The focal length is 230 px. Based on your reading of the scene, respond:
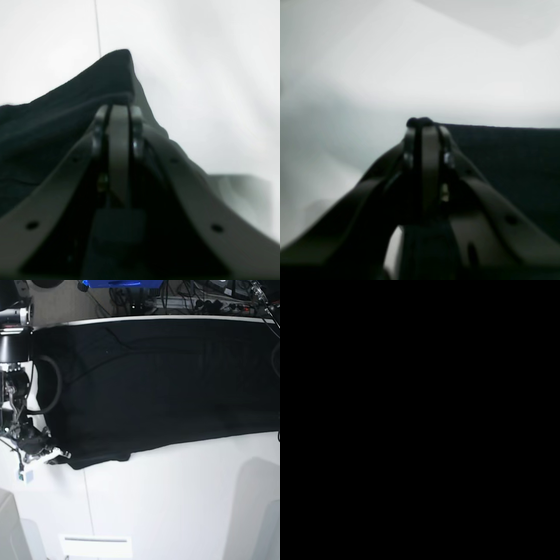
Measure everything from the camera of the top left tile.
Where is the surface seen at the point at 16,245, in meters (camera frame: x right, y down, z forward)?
(-0.028, 0.024, 0.050)

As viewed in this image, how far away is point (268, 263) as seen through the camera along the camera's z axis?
4.9 centimetres

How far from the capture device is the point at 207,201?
0.068 meters

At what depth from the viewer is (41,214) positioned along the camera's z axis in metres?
0.060

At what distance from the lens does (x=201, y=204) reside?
6.7 centimetres

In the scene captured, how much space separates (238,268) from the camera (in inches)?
1.87

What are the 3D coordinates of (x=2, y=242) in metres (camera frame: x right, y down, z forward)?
(-0.031, 0.023, 0.050)

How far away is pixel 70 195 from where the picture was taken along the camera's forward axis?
0.069 meters

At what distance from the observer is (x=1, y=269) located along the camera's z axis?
0.043m

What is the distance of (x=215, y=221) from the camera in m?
0.061

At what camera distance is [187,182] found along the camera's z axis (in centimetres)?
7.5

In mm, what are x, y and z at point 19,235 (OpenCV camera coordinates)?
(-29, 23, 53)
